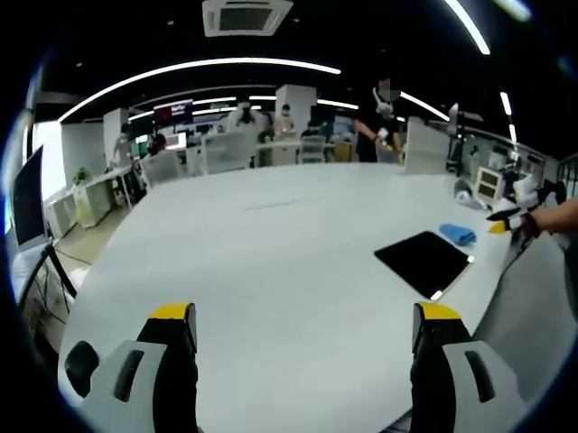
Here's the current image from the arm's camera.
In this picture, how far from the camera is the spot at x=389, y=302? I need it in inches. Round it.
10 inches
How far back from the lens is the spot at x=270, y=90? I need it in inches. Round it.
200 inches
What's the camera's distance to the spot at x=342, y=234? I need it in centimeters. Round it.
44 centimeters
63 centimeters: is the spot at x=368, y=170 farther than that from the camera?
Yes
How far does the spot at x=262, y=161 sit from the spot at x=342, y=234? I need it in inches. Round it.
118 inches
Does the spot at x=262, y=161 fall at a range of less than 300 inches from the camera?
Yes
